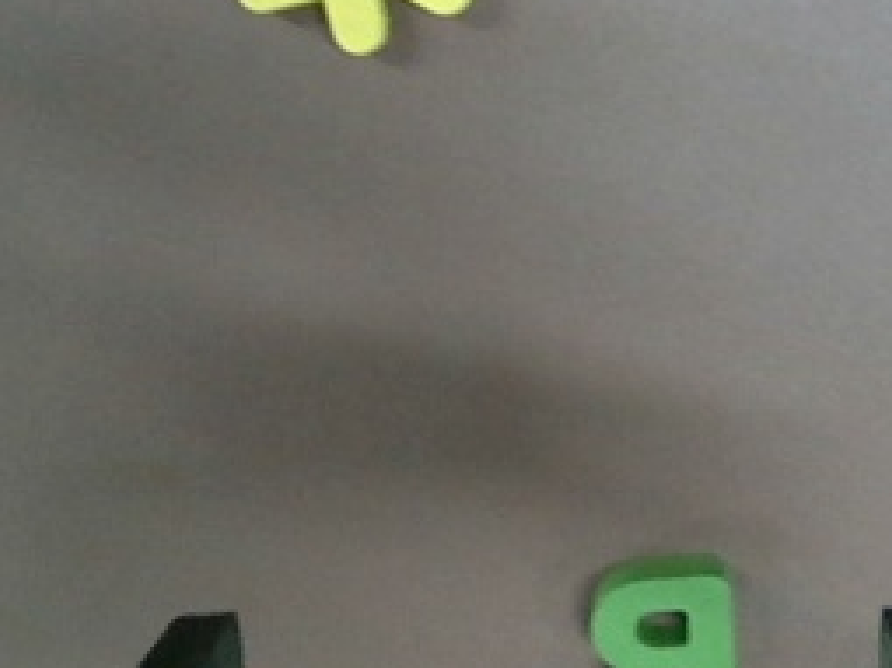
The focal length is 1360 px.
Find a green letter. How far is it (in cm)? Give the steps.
Position in the image: (662, 620)
Opposite edges: (596, 647), (732, 647)
Size in pixels = 732 - 596 = 136 px
Actual size ≈ 2.4 cm
Depth = focal length · actual size / size in pixels = 1360 · 2.4 / 136 = 24.0 cm
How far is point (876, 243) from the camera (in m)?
0.232
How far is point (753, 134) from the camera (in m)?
0.228
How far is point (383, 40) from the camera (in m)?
0.223
